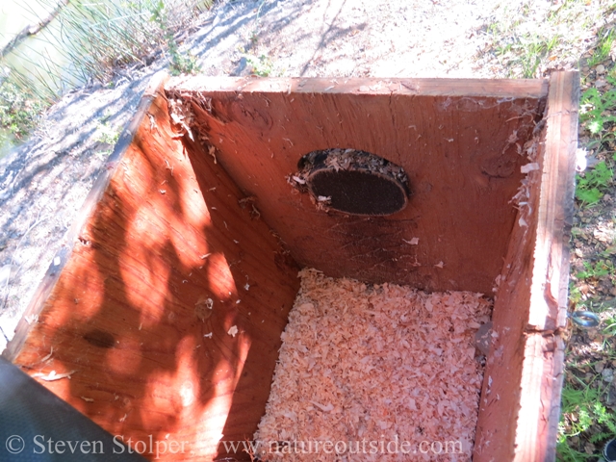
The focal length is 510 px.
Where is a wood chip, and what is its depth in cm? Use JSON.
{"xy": [53, 375], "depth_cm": 37.3}
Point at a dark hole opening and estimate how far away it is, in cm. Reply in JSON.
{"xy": [353, 182], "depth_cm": 45.6}
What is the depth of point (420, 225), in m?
0.502
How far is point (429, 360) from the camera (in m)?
0.559
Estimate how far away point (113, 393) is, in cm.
41.5
